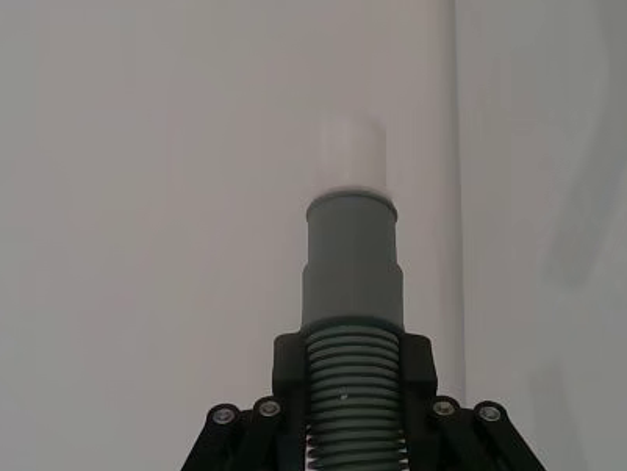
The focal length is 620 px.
Distance from camera: which is greater, pixel (476, 82) or pixel (598, 212)?
pixel (476, 82)

Distance from camera: which is greater, pixel (584, 43) or pixel (360, 355)?
pixel (584, 43)

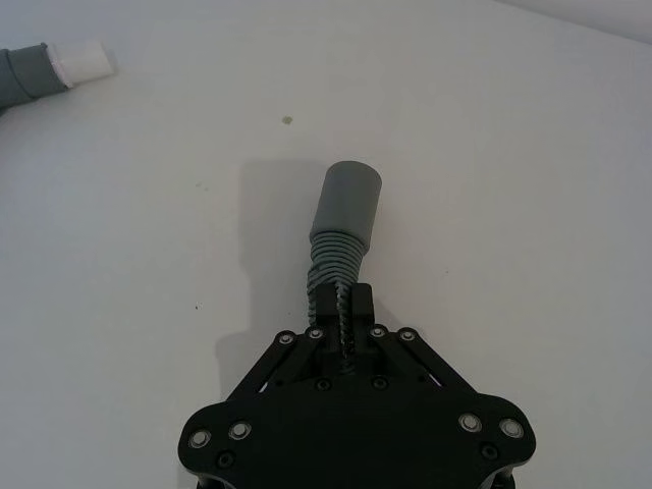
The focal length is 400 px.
Distance from camera: which is greater, pixel (351, 455) or pixel (348, 332)?
pixel (348, 332)

Distance from camera: which is greater, pixel (497, 356) or pixel (574, 121)?
pixel (574, 121)

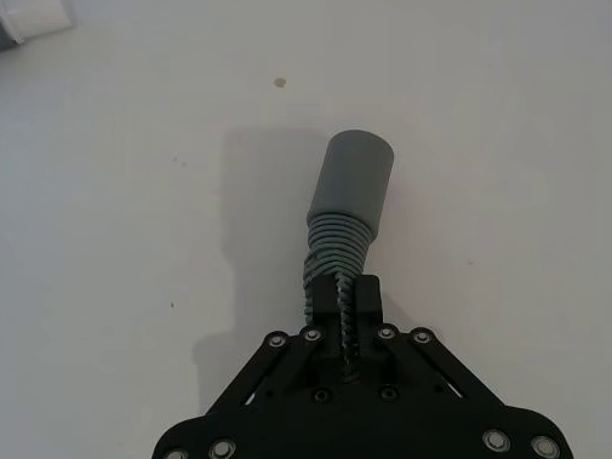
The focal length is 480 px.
Distance from camera: which is greater, pixel (309, 449) or pixel (64, 38)?
pixel (64, 38)

Distance from camera: which is greater, pixel (84, 327) or pixel (330, 422)?
pixel (84, 327)

